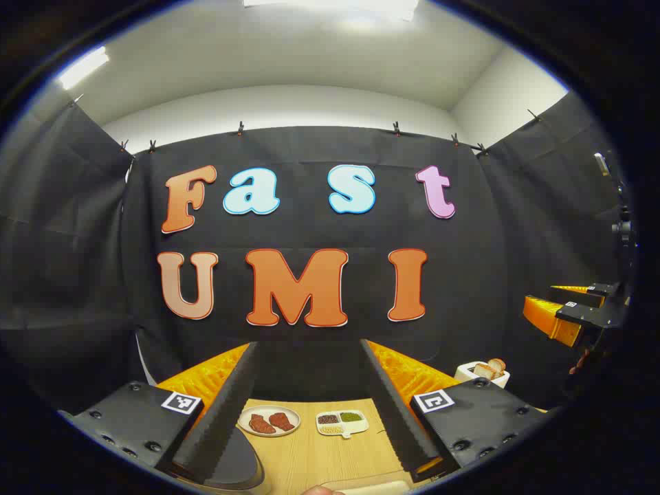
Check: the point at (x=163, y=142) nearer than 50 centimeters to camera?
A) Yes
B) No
B
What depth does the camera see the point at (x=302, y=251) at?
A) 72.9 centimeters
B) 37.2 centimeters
A
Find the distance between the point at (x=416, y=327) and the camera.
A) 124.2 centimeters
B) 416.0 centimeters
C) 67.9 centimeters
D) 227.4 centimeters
C
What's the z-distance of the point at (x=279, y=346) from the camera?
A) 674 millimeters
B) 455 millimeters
A
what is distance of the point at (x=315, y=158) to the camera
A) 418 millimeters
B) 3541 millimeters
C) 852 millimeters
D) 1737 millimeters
C
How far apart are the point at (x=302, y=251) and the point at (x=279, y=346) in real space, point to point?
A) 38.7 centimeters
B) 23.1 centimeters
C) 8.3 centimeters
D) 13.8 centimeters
A
